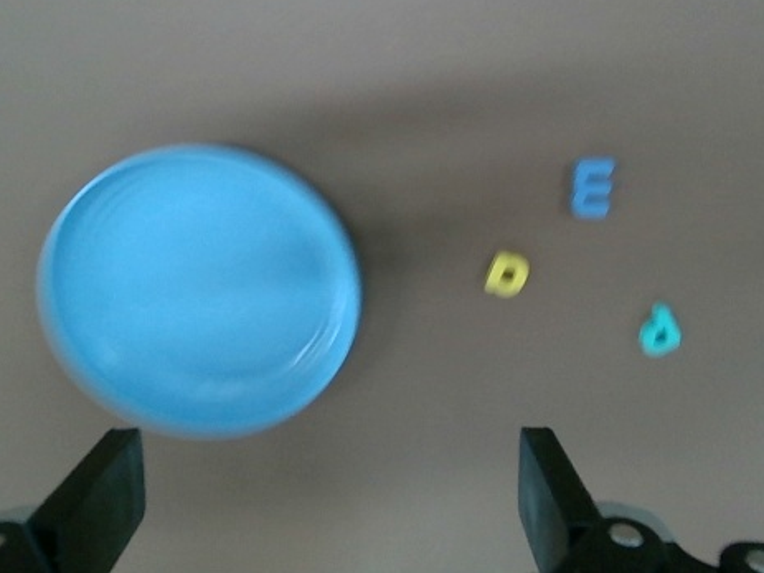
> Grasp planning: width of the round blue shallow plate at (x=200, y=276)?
20.0cm
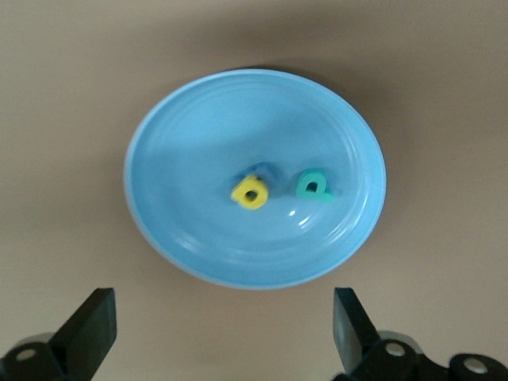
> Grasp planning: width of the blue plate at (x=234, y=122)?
19.4cm
